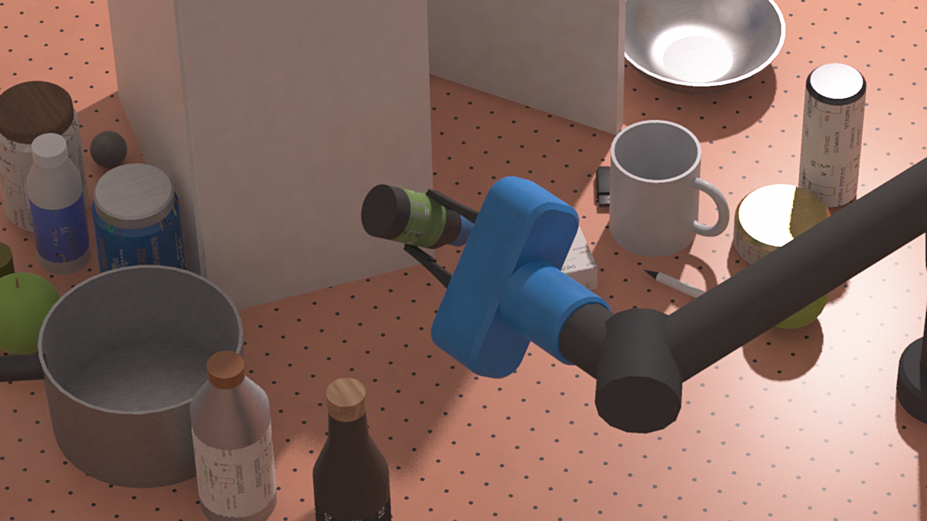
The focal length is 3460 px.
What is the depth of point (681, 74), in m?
3.22
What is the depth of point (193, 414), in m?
2.78
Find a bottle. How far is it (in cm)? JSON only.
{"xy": [57, 208], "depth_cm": 299.6}
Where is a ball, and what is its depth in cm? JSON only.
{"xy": [108, 149], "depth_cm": 312.5}
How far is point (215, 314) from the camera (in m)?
2.93
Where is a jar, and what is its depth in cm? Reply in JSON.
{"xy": [137, 218], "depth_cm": 292.8}
